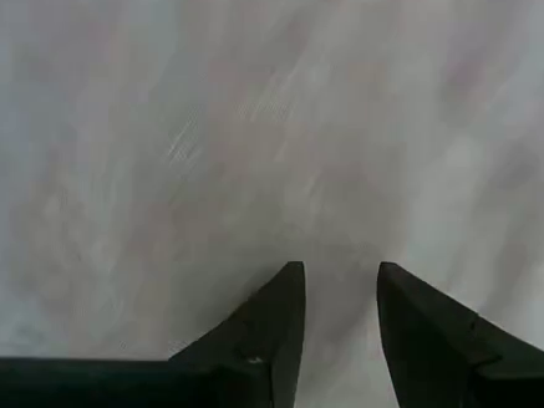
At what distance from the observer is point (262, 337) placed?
0.065 metres

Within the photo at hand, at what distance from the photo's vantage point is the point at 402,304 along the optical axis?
8.1 cm

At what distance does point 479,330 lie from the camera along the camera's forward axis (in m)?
0.065

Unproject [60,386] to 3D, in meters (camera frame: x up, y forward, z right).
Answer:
(-0.016, 0.036, -0.019)

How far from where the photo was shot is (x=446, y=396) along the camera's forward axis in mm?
62

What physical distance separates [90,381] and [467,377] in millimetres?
49

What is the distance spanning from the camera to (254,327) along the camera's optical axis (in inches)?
2.69

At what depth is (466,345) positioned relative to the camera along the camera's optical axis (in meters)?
0.061

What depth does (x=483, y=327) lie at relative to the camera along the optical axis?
0.066m

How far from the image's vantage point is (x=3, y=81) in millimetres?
113

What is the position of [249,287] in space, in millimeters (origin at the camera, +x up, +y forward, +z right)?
(-26, 123, -7)

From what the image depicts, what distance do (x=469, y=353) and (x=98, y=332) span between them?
0.103 metres

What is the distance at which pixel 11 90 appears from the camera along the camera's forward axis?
0.114m

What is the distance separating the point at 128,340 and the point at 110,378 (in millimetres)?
93

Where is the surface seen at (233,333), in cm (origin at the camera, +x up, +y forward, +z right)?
(-2.1, 6.6, -0.6)
